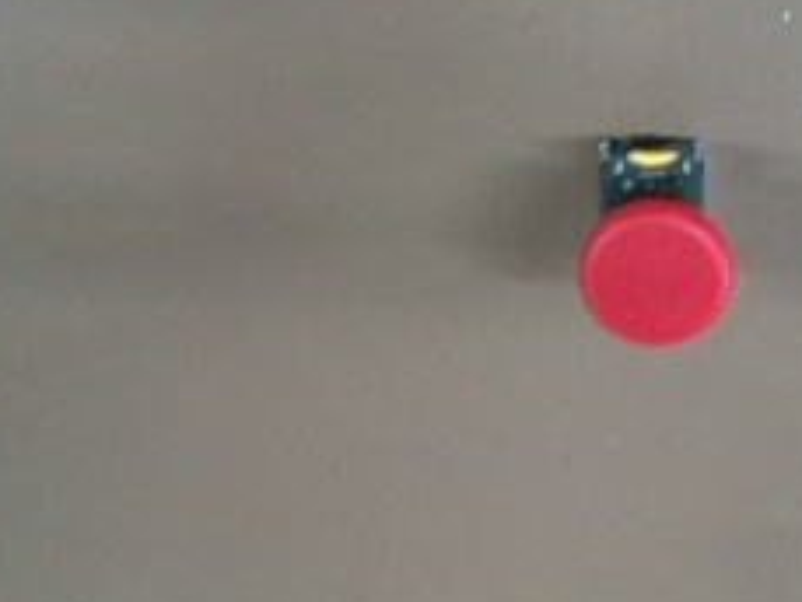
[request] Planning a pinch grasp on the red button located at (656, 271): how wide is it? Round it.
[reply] Just about 4 centimeters.
